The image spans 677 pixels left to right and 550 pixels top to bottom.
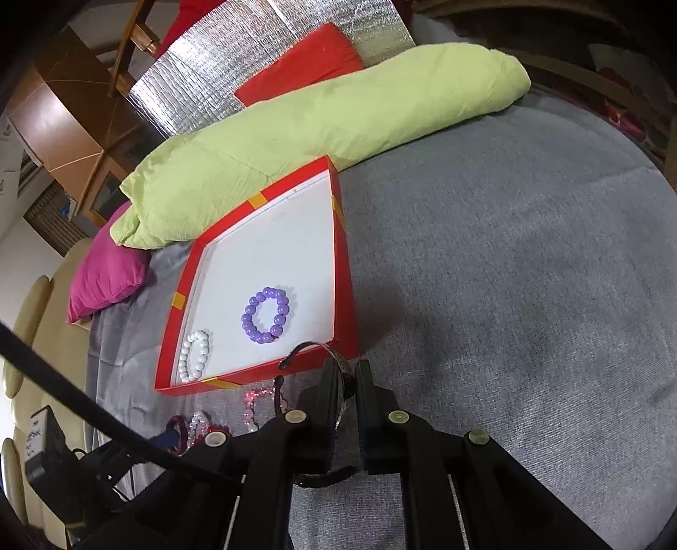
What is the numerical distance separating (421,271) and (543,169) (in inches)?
6.79

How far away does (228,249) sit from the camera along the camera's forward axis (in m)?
0.355

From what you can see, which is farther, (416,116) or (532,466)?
(416,116)

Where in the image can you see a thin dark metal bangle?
(311, 349)

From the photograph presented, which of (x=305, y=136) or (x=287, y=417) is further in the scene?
(x=305, y=136)

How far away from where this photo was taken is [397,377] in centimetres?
15.3

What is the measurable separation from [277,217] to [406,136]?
200 mm

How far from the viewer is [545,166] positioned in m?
0.172

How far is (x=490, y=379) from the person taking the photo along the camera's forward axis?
4.93 inches

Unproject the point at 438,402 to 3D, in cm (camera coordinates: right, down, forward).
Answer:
(5.5, 6.0, 13.3)

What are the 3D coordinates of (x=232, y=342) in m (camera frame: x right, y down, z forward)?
(-0.111, 0.044, 0.243)

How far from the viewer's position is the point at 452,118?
0.822ft

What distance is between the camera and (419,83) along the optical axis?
0.228 m

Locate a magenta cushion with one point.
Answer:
(106, 271)

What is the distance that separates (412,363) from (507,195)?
0.167m

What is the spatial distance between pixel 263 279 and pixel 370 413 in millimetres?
215

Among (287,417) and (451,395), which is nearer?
(287,417)

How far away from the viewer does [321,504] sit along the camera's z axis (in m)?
0.129

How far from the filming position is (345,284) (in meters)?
0.193
